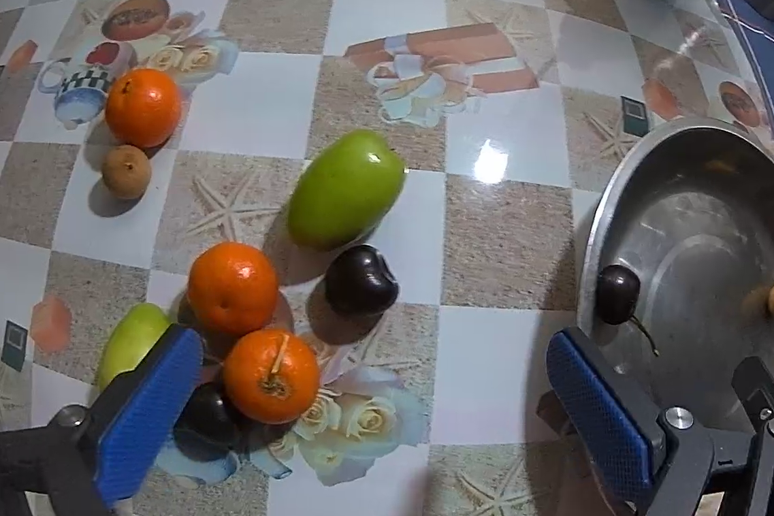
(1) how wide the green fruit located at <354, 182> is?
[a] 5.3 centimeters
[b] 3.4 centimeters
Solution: [b] 3.4 centimeters
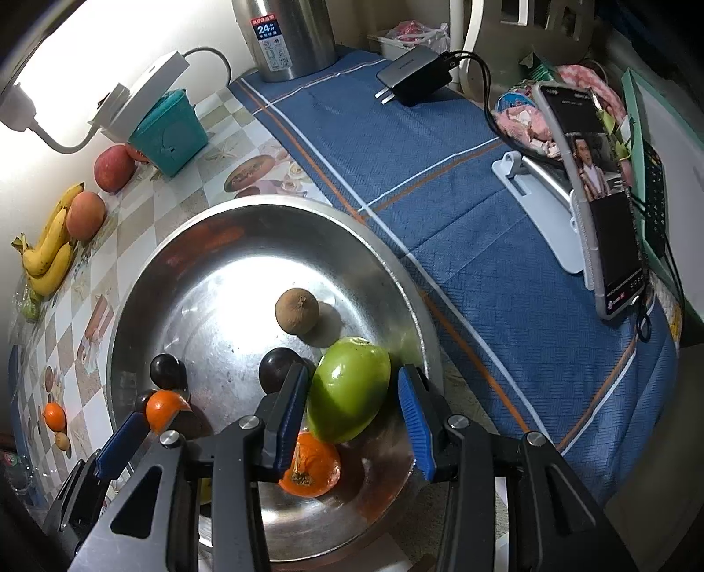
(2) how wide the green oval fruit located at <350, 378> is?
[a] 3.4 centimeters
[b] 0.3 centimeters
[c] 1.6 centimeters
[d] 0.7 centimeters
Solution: [a] 3.4 centimeters
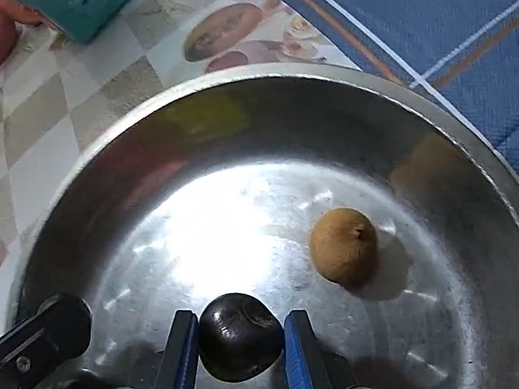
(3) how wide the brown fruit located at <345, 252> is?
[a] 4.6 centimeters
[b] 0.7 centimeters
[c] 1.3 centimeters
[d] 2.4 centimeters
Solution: [d] 2.4 centimeters
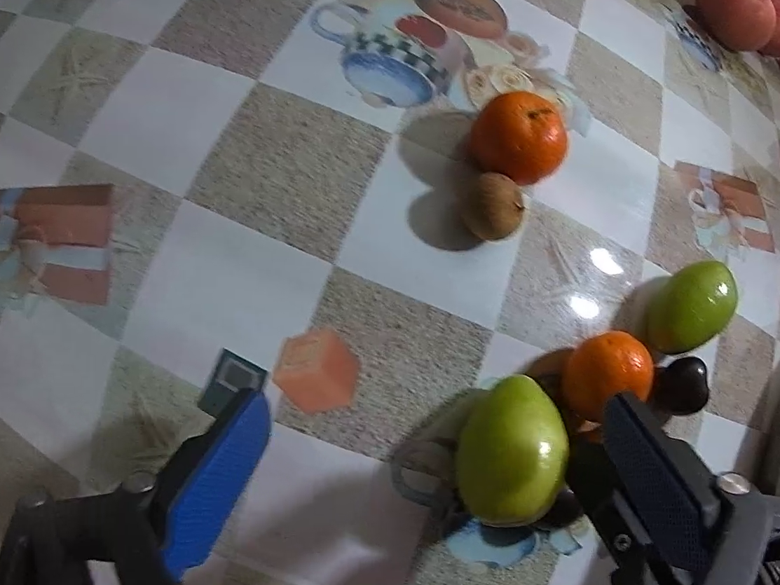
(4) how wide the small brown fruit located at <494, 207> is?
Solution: 2.3 centimeters
